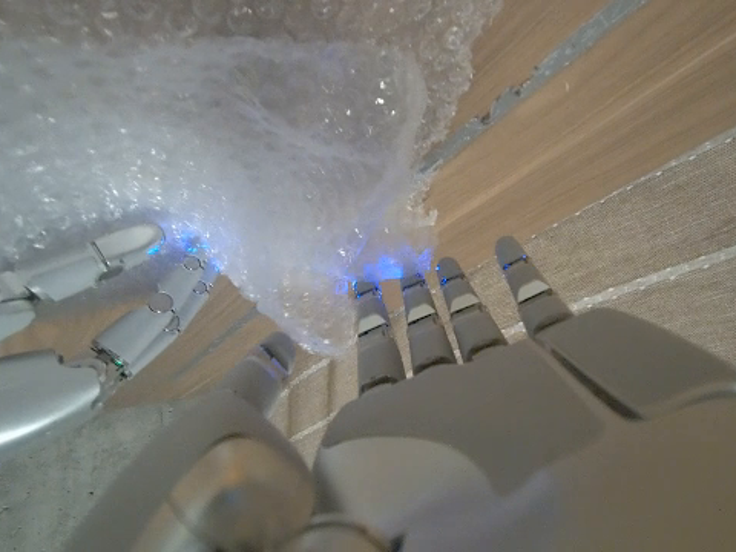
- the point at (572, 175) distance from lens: 323 mm
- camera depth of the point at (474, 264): 499 mm
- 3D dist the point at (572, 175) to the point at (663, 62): 118 mm
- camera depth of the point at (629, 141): 292 mm
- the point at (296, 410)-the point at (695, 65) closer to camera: the point at (695, 65)
